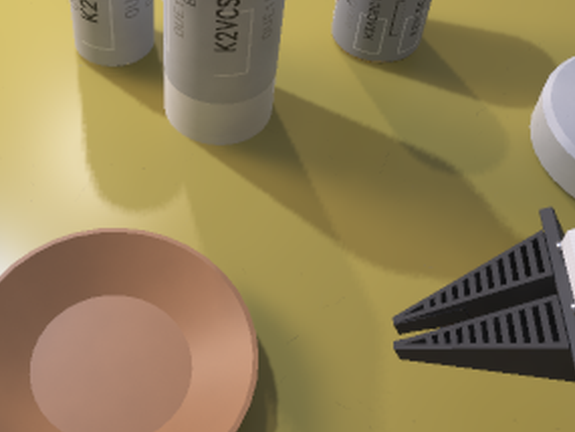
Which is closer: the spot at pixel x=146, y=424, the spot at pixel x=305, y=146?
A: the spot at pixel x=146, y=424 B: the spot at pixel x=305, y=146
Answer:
A
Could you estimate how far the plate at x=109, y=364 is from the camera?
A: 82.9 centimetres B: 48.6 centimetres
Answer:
B
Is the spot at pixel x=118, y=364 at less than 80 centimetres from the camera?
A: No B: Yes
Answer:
B
